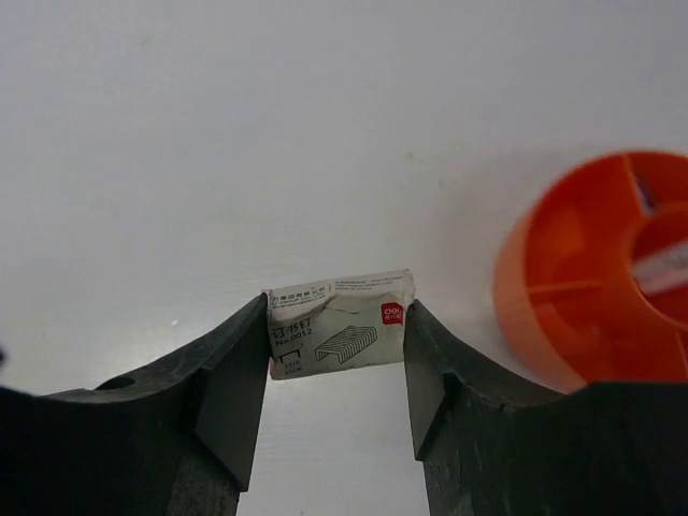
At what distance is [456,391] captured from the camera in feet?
0.239

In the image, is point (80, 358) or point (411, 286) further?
point (80, 358)

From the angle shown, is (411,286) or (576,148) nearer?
(411,286)

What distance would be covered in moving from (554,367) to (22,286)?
402 mm

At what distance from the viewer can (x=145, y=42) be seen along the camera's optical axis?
0.398m

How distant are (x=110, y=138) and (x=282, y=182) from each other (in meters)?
0.165

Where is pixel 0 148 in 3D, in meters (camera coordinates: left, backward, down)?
(0.318, -0.376, -0.096)

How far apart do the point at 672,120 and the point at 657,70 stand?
0.164ft

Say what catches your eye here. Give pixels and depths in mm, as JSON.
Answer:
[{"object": "small white staple box", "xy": [339, 324], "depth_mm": 138}, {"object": "round orange bowl", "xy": [570, 302], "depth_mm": 261}]

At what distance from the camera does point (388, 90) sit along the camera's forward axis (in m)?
0.372

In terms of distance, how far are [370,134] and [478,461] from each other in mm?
332

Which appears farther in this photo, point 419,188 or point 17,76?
point 17,76

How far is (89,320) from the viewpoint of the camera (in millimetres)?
333

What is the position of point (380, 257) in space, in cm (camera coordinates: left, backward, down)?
(-2.1, -33.4, 0.2)

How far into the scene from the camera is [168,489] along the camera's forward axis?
6.8 centimetres

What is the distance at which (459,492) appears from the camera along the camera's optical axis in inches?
2.79

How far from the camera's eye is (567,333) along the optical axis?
0.875 feet

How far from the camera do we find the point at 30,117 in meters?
0.383
